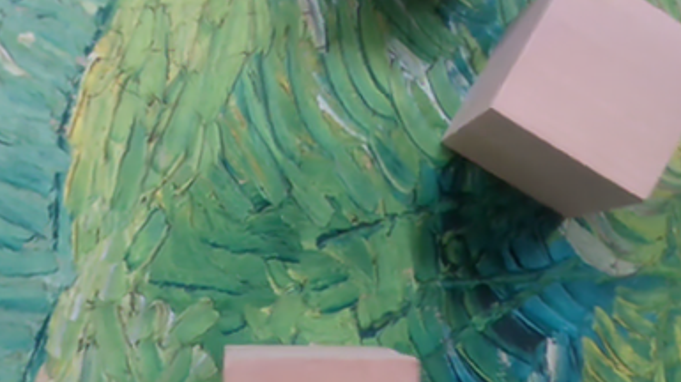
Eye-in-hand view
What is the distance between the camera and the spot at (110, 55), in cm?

Roughly 29.8 cm from the viewpoint.

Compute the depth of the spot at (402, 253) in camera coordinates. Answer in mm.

Close to 306 mm.

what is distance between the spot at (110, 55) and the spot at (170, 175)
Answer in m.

Best guess: 0.049 m.

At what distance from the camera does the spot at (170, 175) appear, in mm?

It's roughly 297 mm from the lens.

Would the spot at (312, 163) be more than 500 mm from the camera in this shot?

no

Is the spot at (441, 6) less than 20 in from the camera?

yes

